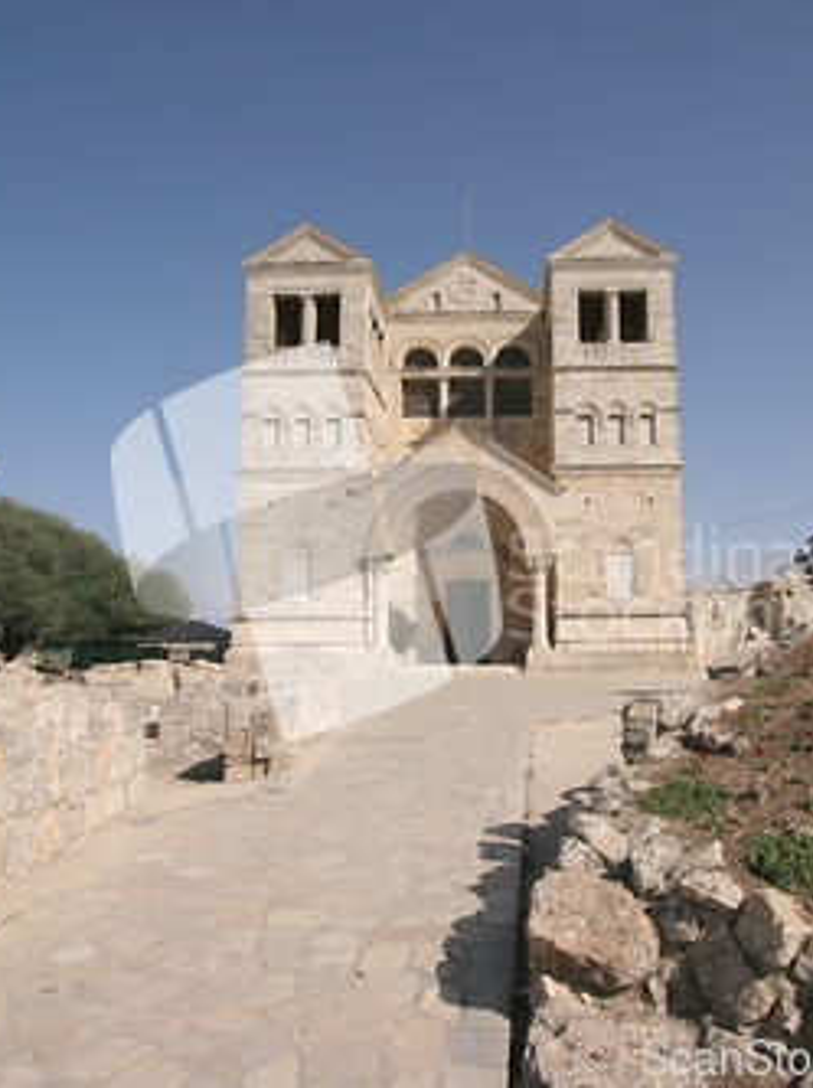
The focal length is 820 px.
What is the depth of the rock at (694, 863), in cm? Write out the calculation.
Edge pixels: (671, 871), (724, 855)
True span ≈ 26.4 cm
Span in pixels = √((724 − 671)² + (871 − 855)²) = 55 px
Distance = focal length × true span ÷ span in pixels = 820 × 26.4 ÷ 55 = 393.6 cm
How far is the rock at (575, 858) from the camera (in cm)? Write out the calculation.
Edge pixels: (555, 851), (607, 870)
True span ≈ 28.3 cm
Span in pixels = √((607 − 555)² + (870 − 851)²) = 55 px
Distance = focal length × true span ÷ span in pixels = 820 × 28.3 ÷ 55 = 421.9 cm
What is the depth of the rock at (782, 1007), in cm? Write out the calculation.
Edge pixels: (785, 976), (779, 1038)
True span ≈ 24.8 cm
Span in pixels = √((785 − 779)² + (1038 − 976)²) = 62 px
Distance = focal length × true span ÷ span in pixels = 820 × 24.8 ÷ 62 = 328.0 cm
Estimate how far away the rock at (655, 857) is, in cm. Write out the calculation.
Edge pixels: (654, 817), (654, 896)
True span ≈ 38.7 cm
Span in pixels = 896 − 817 = 79 px
Distance = focal length × true span ÷ span in pixels = 820 × 38.7 ÷ 79 = 401.7 cm
